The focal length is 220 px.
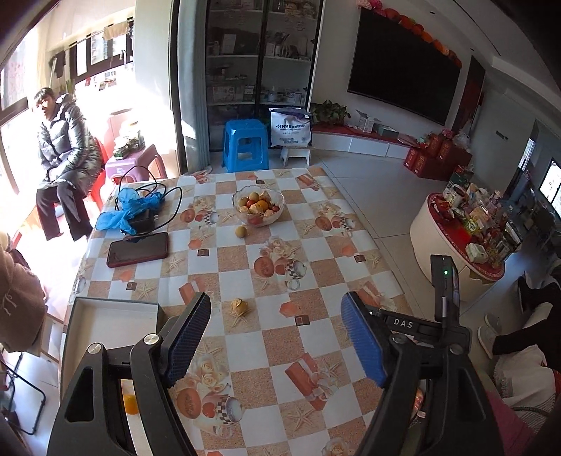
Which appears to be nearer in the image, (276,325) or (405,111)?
(276,325)

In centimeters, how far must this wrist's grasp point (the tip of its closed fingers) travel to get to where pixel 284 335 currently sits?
24.7

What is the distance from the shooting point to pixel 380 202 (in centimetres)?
163.6

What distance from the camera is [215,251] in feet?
1.47

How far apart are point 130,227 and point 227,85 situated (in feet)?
5.30

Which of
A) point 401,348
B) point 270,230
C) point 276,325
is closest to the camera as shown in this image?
point 401,348

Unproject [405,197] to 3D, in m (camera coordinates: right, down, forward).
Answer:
(1.241, -0.405, 1.767)

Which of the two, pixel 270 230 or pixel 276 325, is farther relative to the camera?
pixel 270 230

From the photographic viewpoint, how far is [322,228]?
0.53 m

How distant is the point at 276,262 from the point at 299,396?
0.27 metres

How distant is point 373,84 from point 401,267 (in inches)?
73.72

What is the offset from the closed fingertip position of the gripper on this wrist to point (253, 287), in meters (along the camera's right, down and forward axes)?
(-0.041, 0.056, 0.269)

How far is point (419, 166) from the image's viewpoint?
2112mm

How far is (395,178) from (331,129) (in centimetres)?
86.7

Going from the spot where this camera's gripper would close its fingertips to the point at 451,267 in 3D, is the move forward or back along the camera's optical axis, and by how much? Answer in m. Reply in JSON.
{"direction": "forward", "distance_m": 0.048}

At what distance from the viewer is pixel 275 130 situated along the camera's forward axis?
1.61 meters

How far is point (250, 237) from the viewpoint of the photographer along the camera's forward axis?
48.5cm

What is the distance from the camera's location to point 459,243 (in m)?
0.85

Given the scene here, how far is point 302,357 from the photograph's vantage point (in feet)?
1.04

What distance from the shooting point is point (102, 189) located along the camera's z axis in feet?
3.80

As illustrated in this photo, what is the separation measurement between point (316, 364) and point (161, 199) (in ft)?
1.79

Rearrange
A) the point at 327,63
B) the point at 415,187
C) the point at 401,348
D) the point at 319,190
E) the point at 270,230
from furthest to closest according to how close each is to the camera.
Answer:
1. the point at 415,187
2. the point at 327,63
3. the point at 319,190
4. the point at 270,230
5. the point at 401,348

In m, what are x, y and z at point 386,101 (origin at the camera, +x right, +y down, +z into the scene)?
(1.236, -1.543, 1.803)

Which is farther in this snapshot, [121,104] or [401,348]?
[121,104]

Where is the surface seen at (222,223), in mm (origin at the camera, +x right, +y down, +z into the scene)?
(-128, -40, 510)

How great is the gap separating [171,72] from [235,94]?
2.163ft

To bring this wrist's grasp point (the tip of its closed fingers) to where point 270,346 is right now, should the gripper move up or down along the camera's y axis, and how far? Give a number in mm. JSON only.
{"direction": "down", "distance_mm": 141}
